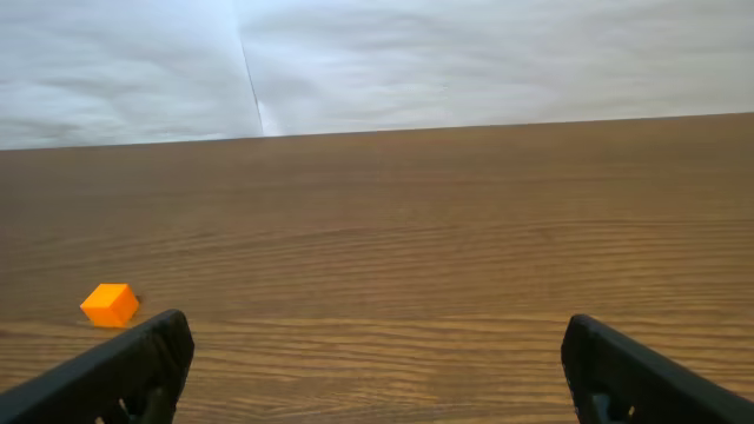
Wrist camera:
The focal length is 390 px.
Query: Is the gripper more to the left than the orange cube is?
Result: No
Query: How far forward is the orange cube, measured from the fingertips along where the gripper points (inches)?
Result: Approximately 6.7 in
